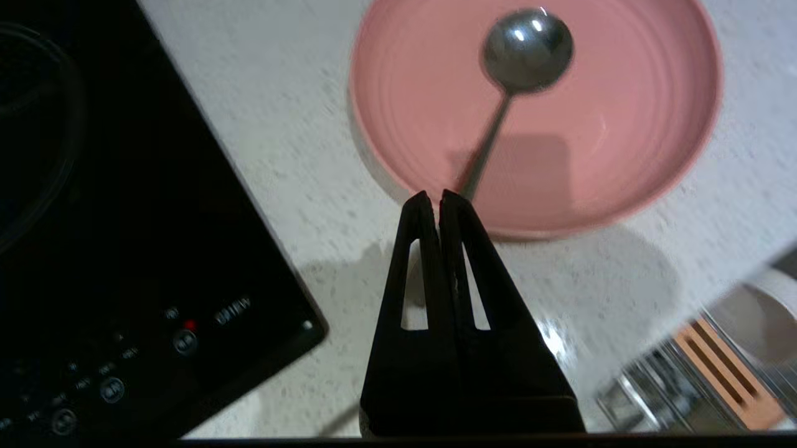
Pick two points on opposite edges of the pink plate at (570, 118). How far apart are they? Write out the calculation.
True span: about 18.3 cm
Opposite edges: (356, 118), (715, 118)
Span in pixels = 715 - 356 = 359 px
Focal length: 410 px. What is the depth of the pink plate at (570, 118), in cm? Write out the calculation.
Depth = focal length * true span / span in pixels = 410 * 18.3 / 359 = 20.9 cm
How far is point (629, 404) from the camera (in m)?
0.200
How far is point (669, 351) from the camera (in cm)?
20.6
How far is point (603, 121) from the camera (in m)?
0.229
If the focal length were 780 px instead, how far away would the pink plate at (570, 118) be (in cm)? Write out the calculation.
Depth = focal length * true span / span in pixels = 780 * 18.3 / 359 = 39.8 cm
